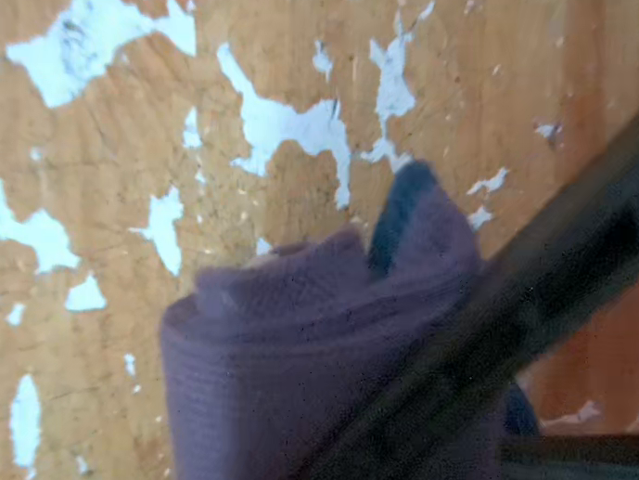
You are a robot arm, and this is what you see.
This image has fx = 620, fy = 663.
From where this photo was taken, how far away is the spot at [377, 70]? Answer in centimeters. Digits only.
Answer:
13.8
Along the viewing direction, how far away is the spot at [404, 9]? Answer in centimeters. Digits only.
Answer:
14.0
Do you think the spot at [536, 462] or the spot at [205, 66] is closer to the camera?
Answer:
spot at [536, 462]
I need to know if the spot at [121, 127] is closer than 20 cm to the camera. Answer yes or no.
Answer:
yes
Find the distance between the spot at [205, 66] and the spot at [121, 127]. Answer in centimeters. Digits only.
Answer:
1.9
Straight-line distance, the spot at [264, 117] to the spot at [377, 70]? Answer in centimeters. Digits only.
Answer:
2.8
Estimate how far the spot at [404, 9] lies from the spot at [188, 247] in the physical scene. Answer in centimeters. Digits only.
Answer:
6.8
